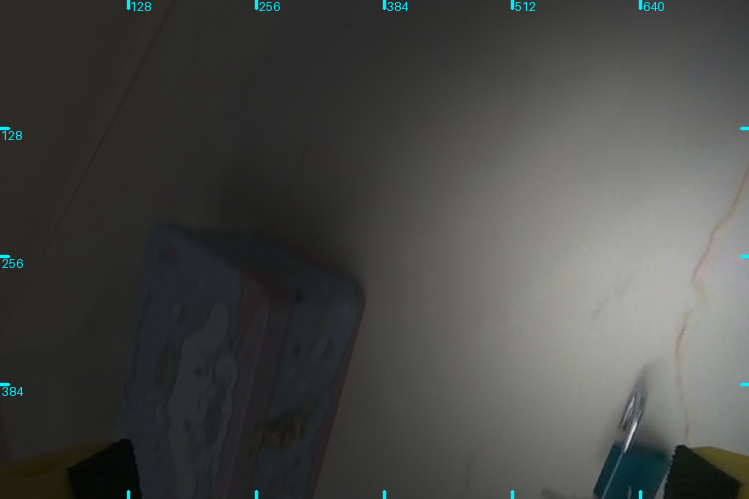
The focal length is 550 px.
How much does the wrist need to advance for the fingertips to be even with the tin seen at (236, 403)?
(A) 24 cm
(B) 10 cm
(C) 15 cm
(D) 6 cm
C
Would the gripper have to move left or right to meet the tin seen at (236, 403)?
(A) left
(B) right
A
